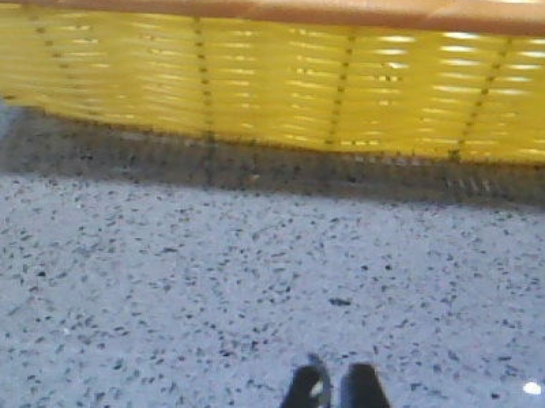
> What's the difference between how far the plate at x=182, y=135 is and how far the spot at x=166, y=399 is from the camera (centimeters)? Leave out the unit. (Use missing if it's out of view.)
missing
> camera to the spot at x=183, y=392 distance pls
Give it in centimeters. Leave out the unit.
16.2
